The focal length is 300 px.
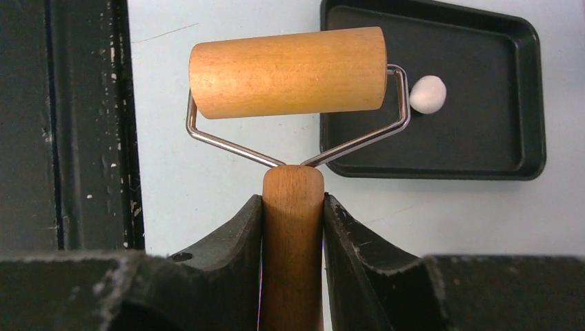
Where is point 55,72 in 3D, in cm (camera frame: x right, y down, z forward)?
(-24.7, -9.7, 30.3)

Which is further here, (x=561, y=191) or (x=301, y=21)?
(x=561, y=191)

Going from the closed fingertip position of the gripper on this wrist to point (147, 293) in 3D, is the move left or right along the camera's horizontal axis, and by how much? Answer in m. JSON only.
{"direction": "left", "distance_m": 0.019}

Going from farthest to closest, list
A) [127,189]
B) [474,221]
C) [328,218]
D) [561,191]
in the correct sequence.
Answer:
[561,191] → [474,221] → [127,189] → [328,218]

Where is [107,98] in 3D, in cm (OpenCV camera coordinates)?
(-19.9, -7.3, 31.3)

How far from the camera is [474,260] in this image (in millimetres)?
34

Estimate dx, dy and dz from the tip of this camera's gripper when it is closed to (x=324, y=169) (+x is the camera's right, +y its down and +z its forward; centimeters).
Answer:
(3.7, -1.3, 21.7)

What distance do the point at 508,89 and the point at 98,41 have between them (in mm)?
552

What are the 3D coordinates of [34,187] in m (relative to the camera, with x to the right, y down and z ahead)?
(-0.256, 0.021, 0.288)

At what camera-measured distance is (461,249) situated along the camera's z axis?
403mm

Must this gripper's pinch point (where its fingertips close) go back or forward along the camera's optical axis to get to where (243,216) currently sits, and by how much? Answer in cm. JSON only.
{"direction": "back", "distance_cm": 3.7}

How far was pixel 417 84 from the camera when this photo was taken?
0.381 meters

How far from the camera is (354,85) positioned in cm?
13.7

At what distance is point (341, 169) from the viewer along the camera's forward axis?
14.02 inches

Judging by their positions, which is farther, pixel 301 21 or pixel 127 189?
pixel 301 21

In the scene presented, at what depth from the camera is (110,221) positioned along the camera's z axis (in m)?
0.304

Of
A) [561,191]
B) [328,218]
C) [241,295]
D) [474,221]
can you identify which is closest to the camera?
[241,295]

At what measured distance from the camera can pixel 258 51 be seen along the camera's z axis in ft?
0.458

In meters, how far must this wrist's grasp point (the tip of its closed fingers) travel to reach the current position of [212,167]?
0.208

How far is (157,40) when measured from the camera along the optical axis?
0.333 metres

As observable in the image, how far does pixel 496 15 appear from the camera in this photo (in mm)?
425

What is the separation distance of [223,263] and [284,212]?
5.8cm

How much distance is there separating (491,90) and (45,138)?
0.568m

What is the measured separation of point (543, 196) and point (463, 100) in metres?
0.195

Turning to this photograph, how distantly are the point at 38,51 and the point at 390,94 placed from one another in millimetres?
400

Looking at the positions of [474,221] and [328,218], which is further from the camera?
[474,221]

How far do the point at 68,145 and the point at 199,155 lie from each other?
128 millimetres
